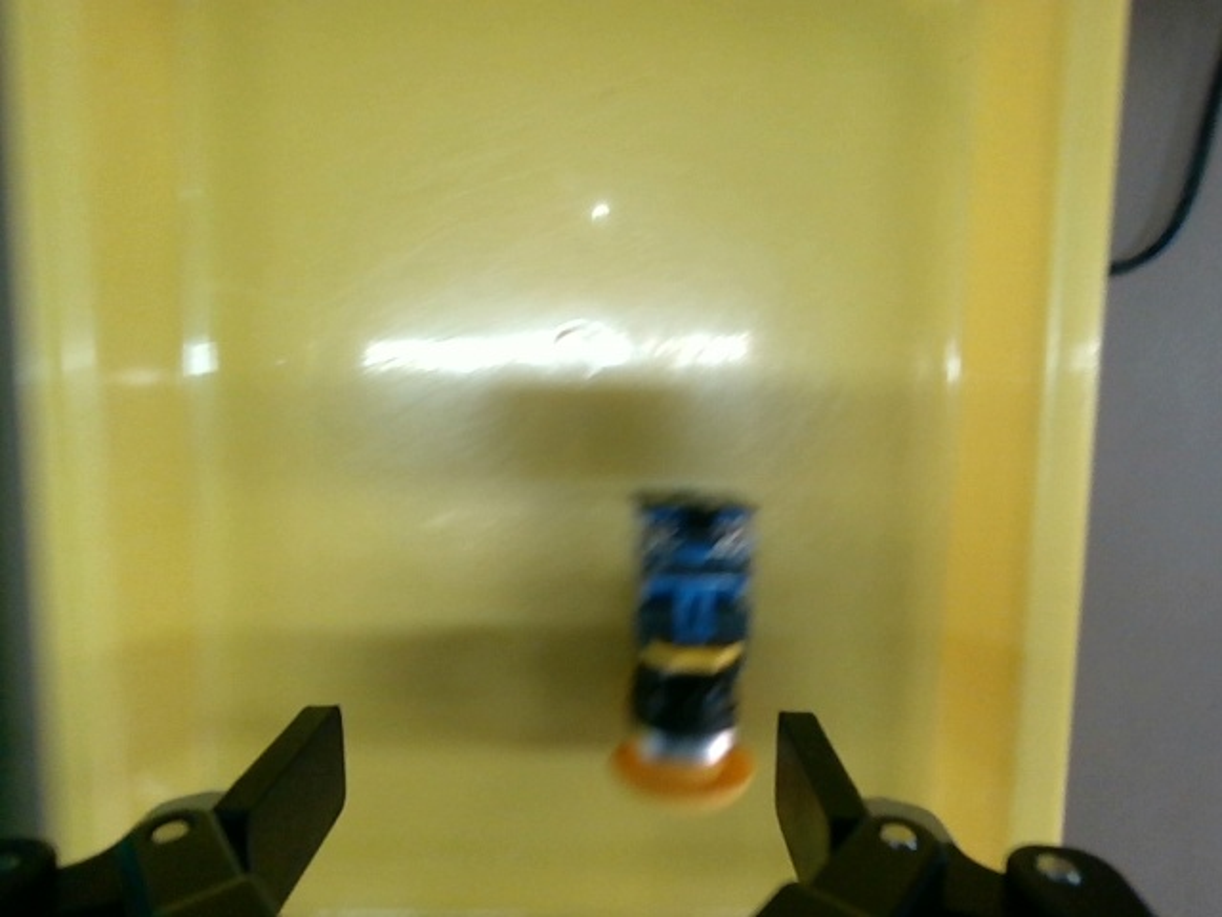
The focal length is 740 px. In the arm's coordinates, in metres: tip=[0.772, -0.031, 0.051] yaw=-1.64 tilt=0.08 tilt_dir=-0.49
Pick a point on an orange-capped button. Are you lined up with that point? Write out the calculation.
Orange-capped button: at (688, 650)
Where the gripper would land: (571, 658)
Offset right in the image ≈ 0.028 m
Offset up in the image ≈ 0.015 m
Image right, in the arm's axes = (cos(yaw), sin(yaw)) = (cos(-1.64), sin(-1.64)) = (-0.069, -0.998)
Image up, in the arm's axes = (-sin(yaw), cos(yaw)) = (0.998, -0.069)
Move = offset right · image right + offset up · image up = 0.028 · (-0.069, -0.998) + 0.015 · (0.998, -0.069) = (0.013, -0.029) m
Goal = tip + move = (0.772, -0.031) + (0.013, -0.029) = (0.785, -0.060) m
Distance to move = √(0.013² + (-0.029)²) = 0.032 m
Lined up (within 0.02 m)? 0.032 ≥ 0.02, so no
